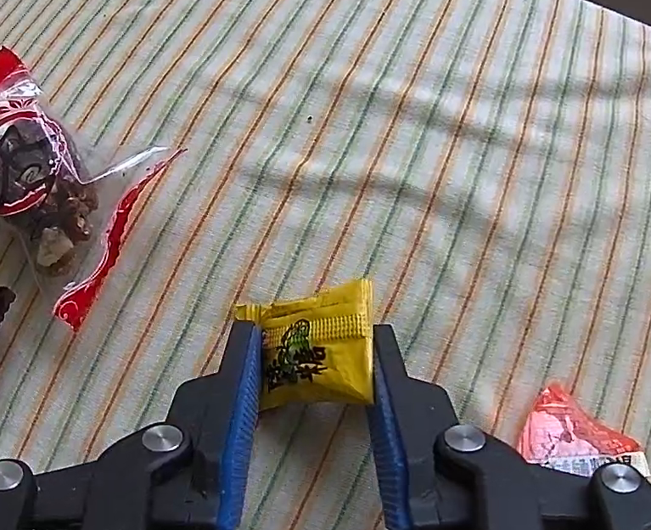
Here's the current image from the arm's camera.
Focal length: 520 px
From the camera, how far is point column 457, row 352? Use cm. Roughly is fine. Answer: around 13 cm
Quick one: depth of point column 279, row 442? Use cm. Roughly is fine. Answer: around 12 cm
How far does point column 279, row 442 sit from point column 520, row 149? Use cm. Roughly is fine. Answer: around 11 cm
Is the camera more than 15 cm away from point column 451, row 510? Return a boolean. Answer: false
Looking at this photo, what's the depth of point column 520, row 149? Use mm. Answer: around 145 mm
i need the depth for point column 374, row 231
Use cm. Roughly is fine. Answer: around 14 cm
